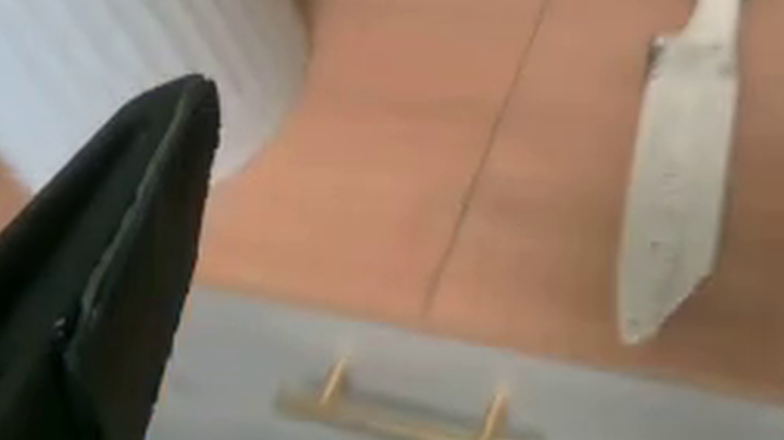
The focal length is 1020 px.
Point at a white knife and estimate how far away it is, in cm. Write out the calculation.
Pixel: (673, 212)
Edges: (643, 103), (732, 116)
Size in pixels = sqrt((732 - 643)**2 + (116 - 103)**2) = 90 px
Real size ~ 3.9 cm
Depth = focal length * real size / size in pixels = 1020 * 3.9 / 90 = 44.2 cm
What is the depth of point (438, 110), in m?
0.474
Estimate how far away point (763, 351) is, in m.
0.380
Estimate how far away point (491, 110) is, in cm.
46.8
